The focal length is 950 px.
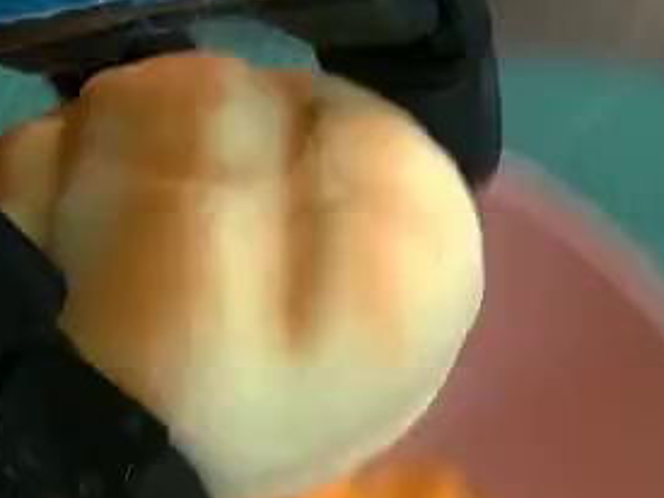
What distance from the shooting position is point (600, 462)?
22.3cm

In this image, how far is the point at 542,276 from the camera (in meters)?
0.241

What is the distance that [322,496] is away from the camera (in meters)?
0.211

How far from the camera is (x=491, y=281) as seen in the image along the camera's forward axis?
0.827 ft

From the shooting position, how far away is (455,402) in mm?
262

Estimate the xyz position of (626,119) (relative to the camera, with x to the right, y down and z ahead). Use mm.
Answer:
(129, -57, 416)

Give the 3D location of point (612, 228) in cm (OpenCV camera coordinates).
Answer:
(10.6, -0.8, 36.4)

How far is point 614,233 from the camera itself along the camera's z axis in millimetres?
363

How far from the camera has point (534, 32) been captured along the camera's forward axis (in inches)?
65.13

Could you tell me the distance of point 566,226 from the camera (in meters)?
0.235

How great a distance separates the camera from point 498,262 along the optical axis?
250 mm
